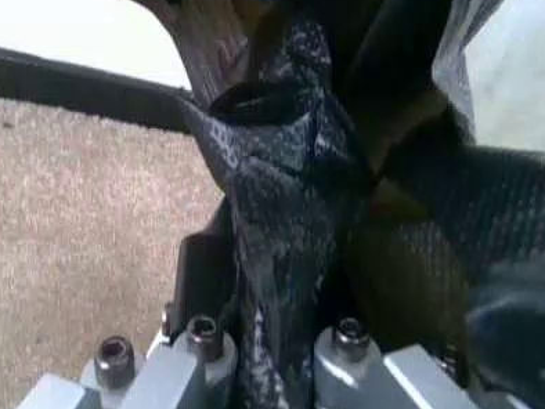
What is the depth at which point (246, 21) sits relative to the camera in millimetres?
110

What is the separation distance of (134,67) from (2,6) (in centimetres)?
14.5

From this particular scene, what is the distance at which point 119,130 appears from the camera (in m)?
0.537

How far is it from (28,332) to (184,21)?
1.168 ft

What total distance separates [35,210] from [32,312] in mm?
88

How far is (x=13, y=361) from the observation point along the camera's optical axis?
1.200ft

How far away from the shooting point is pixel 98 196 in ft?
1.585

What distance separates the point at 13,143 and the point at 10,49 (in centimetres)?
7.5

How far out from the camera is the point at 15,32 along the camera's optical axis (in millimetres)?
439

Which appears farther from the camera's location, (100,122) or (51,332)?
(100,122)

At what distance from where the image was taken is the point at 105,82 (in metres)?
0.505

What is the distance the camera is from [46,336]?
0.390 metres

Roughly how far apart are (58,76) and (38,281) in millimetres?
180

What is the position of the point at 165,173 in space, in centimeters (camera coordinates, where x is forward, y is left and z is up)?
(54.5, 13.3, 2.8)

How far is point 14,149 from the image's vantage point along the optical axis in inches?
17.91

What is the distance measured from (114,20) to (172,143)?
0.472 ft

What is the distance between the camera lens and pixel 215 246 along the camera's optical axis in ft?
0.392

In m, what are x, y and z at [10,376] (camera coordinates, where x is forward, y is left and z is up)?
(0.359, 0.228, -0.113)

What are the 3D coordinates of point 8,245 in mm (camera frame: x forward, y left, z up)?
(409, 258, -30)
